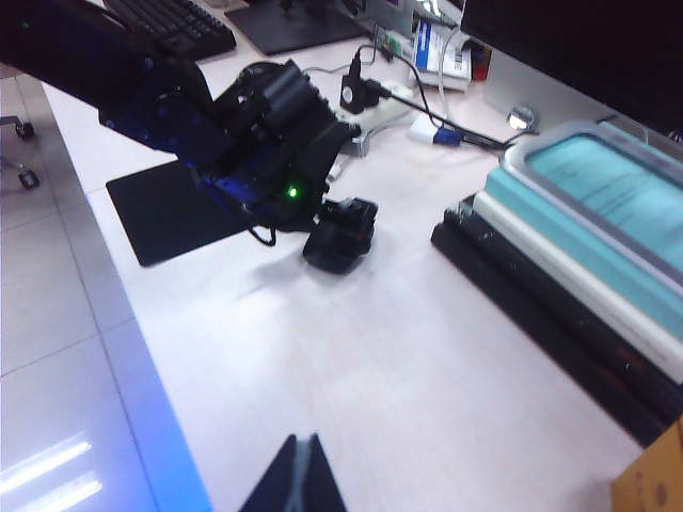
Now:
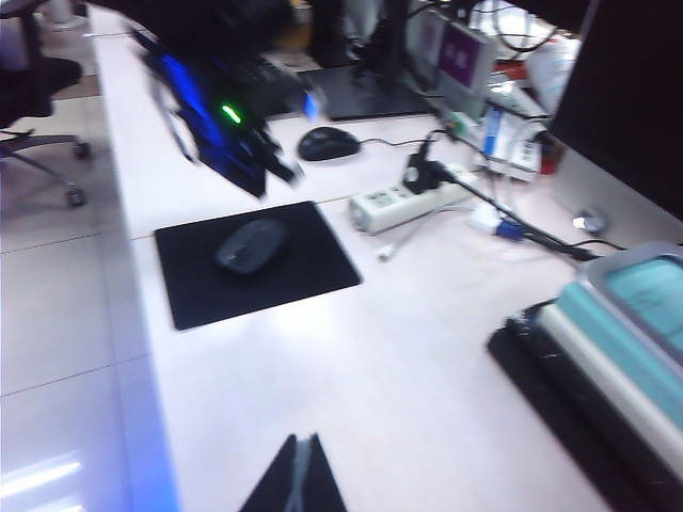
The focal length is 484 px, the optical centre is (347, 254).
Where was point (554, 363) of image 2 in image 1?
[487, 242]
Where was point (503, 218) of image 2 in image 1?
[439, 125]
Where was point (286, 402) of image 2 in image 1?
[254, 314]
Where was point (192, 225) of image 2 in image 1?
[141, 174]
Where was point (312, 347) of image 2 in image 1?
[272, 265]
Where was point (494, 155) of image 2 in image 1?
[427, 68]
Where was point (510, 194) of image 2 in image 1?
[447, 104]
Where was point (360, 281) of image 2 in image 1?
hidden
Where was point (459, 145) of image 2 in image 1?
[394, 63]
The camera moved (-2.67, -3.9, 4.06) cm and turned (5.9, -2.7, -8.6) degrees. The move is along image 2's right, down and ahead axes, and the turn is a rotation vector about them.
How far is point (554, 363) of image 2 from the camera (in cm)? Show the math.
In image 1: (487, 242)
Lens distortion: small
Corrected for the turn = (487, 242) rotated by (-5.9, 2.7, 8.6) degrees = (509, 315)
Shift in y = 315 - 363 = -48 px
Pixels from centre = 315 - 254 = 61 px
Depth = (focal length * move down - pixels from centre * move ahead) / shift = (484 * (-3.9) - 61 * 4.06) / (-48) = (-1887.6 - 247.66) / (-48) = -2135.26 / (-48) = 44.5 cm
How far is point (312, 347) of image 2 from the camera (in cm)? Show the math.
In image 1: (272, 265)
Lens distortion: small
Corrected for the turn = (272, 265) rotated by (-5.9, 2.7, 8.6) degrees = (290, 305)
Shift in y = 305 - 347 = -42 px
Pixels from centre = 305 - 254 = 51 px
Depth = (focal length * move down - pixels from centre * move ahead) / shift = (484 * (-3.9) - 51 * 4.06) / (-42) = (-1887.6 - 207.06) / (-42) = -2094.66 / (-42) = 49.9 cm
